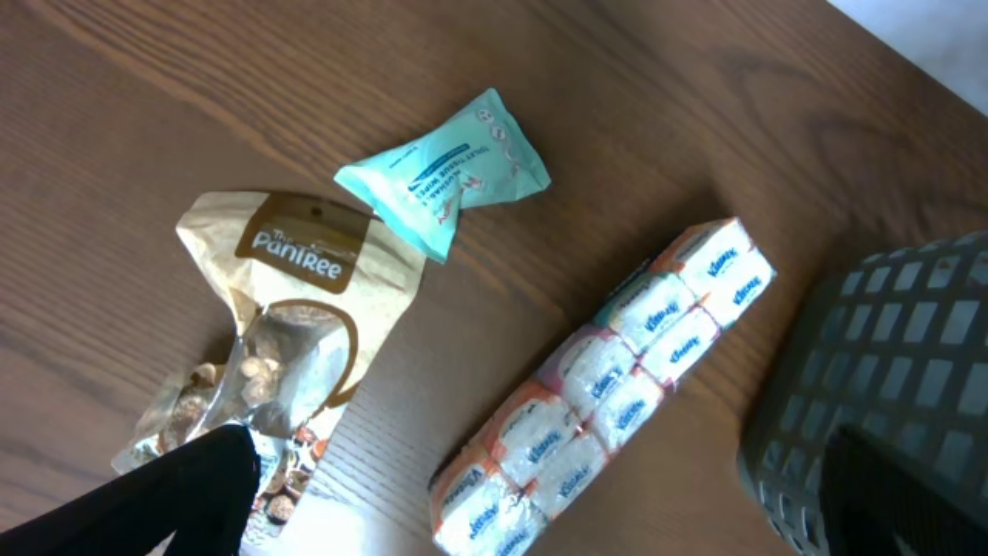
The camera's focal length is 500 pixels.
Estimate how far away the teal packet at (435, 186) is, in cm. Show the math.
True size ≈ 11.4 cm
Edge pixels: (385, 220), (519, 130)
Apparent size = √((519 − 385)² + (220 − 130)²) = 161 px
Distance = focal length × true size / apparent size = 500 × 11.4 / 161 = 35.4 cm
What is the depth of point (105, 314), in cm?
32.9
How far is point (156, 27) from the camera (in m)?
0.34
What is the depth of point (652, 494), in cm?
38.2
